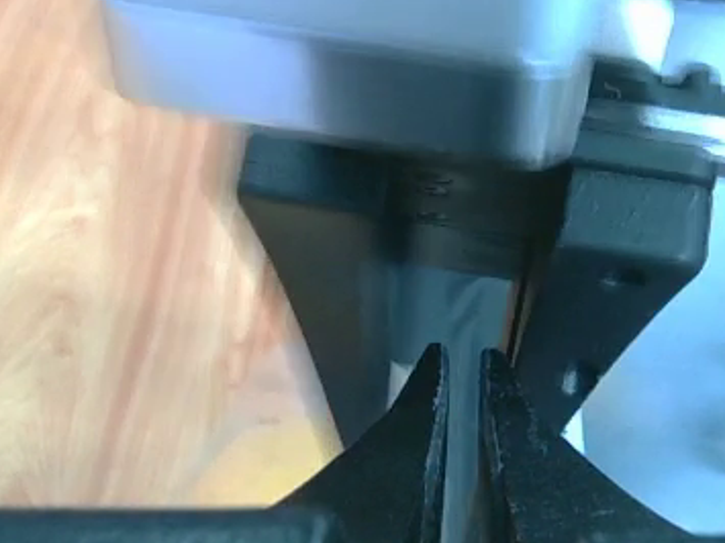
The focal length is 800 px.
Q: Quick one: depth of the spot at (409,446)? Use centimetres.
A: 10.0 cm
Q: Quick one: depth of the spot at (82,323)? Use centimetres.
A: 43.3 cm
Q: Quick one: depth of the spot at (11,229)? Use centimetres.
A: 44.6 cm
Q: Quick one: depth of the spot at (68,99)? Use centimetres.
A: 49.6 cm
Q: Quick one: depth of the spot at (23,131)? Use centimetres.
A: 47.7 cm
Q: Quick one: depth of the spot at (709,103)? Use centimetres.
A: 11.6 cm
